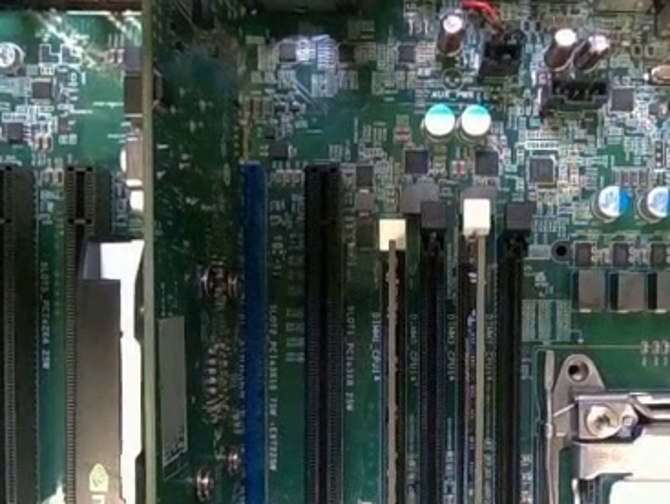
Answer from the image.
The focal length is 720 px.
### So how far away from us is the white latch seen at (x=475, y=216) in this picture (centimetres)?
~17.2 cm

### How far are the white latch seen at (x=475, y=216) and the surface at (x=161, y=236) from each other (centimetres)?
~7.7 cm

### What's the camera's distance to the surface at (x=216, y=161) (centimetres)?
~16.1 cm

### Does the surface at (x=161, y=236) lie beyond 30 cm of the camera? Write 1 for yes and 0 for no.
0

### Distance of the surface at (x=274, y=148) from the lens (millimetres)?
~197 mm

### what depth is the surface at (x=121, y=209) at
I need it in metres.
~0.200 m

